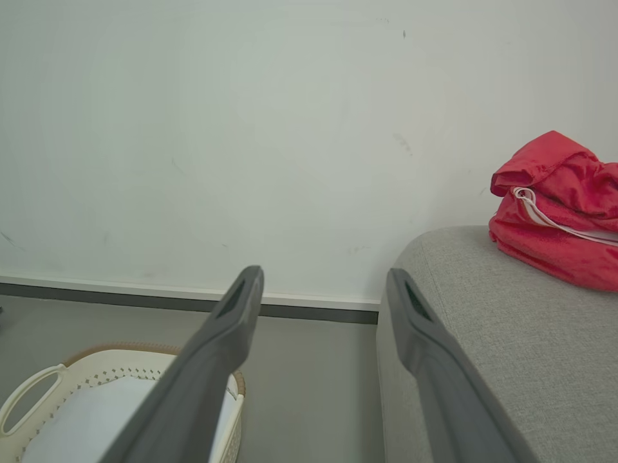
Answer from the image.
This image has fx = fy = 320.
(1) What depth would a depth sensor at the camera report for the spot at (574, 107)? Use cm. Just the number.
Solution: 49.2
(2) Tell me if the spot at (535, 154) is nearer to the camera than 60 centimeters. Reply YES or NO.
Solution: YES
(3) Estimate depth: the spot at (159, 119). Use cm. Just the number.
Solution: 59.9
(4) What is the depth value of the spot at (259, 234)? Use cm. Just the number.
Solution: 68.1
